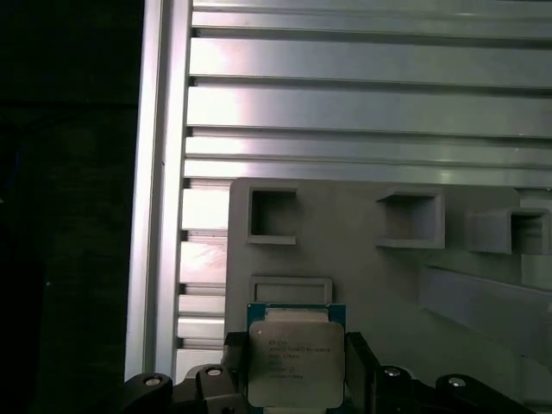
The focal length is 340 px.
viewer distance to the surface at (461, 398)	3.9in
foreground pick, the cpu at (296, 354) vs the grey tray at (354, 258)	The cpu
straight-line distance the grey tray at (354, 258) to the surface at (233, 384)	6.4in
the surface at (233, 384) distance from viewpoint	4.1in
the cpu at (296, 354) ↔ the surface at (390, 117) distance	7.6in
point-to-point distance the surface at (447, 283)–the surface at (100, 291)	43.4in
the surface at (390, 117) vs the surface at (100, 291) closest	The surface at (390, 117)
